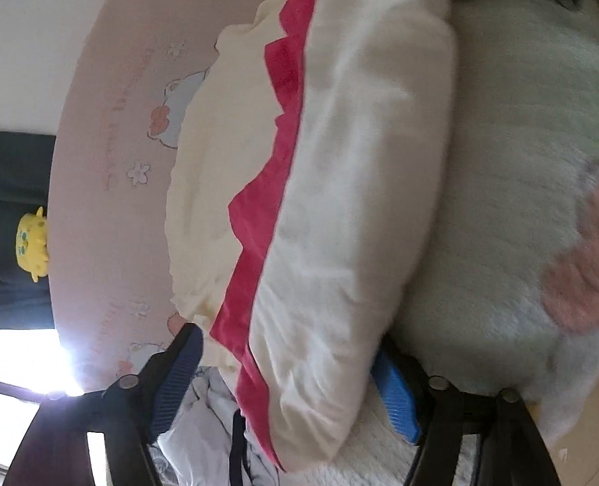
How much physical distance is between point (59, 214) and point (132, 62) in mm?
354

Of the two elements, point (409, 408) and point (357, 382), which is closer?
point (409, 408)

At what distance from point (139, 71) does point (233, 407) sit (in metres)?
0.591

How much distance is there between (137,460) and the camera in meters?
0.036

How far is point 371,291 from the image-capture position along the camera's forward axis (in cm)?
8.4

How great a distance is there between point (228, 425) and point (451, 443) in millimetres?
222

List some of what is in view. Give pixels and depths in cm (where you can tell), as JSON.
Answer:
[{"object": "crumpled pale grey garment", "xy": [214, 451], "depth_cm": 18.3}, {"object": "yellow plush toy", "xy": [32, 243]}, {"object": "pink printed sheet", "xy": [117, 136], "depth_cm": 42.0}, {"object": "white fleecy blanket", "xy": [520, 199]}]

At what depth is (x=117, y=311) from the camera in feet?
1.613

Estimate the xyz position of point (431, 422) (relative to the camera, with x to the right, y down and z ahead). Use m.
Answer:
(0.034, 0.045, 0.052)

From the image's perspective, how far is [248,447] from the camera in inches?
7.12

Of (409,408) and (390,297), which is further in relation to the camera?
(390,297)

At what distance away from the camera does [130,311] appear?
0.500 m

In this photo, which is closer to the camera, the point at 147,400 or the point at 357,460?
the point at 147,400

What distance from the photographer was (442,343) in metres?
0.082

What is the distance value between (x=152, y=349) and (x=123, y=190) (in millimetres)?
358

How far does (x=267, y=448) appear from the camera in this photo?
0.107 metres

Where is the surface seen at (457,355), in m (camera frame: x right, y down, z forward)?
(0.054, 0.037, 0.076)

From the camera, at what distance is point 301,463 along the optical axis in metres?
0.102
